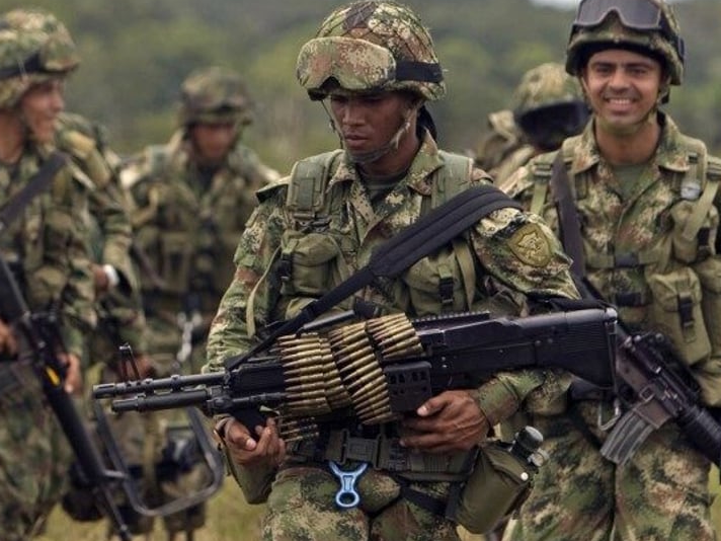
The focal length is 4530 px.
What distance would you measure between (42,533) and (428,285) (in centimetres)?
843

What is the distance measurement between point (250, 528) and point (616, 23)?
817 centimetres

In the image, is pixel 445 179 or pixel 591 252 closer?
pixel 445 179

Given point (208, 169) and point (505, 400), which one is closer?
point (505, 400)

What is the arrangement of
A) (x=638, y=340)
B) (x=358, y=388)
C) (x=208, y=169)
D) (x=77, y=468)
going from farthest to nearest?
(x=208, y=169) > (x=77, y=468) > (x=638, y=340) > (x=358, y=388)

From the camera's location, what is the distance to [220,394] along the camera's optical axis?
40.2ft

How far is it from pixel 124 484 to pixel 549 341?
27.0 feet

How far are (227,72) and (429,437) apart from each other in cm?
1415

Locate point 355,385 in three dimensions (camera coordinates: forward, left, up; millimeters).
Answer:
(12265, 12, -311)

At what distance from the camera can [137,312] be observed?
21.8m

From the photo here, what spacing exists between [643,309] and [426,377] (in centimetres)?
301

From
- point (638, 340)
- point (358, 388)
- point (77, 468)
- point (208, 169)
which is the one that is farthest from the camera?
point (208, 169)

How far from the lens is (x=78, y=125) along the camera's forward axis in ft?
74.2

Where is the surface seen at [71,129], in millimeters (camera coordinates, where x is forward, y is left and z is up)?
(22342, 1427, 697)

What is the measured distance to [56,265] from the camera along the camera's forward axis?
64.9ft

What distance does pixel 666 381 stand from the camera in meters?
14.9

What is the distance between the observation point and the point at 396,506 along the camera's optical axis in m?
12.7

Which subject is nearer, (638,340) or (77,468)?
(638,340)

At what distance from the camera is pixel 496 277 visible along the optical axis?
12743 mm

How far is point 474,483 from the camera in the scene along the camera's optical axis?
12601 millimetres

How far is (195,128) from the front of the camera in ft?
84.3

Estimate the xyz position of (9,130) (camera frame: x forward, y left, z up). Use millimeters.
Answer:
(19482, 1510, 604)

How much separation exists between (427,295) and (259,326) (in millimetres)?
536
